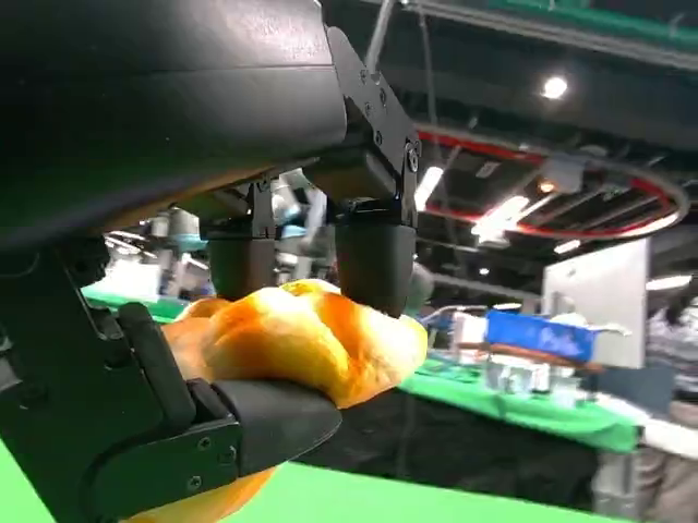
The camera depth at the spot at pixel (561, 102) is 295 cm.
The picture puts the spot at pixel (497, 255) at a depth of 476 cm.
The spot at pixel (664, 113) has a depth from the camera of 289 cm.
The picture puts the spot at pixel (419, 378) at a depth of 87 cm.
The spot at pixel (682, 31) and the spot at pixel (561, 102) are 75 cm apart.
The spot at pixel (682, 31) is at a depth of 230 cm.
